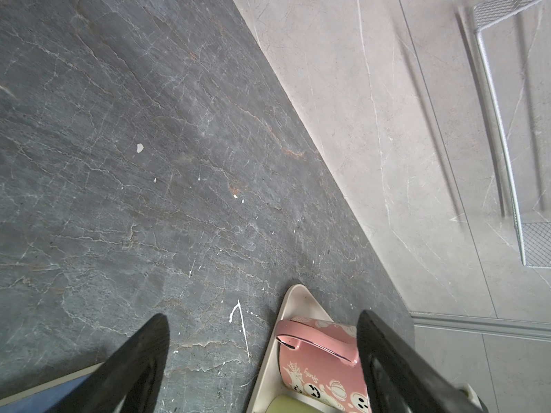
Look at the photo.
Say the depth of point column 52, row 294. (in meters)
About 0.163 m
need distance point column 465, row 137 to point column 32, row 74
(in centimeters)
About 63.1 cm
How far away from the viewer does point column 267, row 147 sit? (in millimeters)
About 396 mm
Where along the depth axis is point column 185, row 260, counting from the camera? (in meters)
About 0.247 m
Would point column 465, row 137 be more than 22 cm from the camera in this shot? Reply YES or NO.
YES
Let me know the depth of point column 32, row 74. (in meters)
About 0.174 m
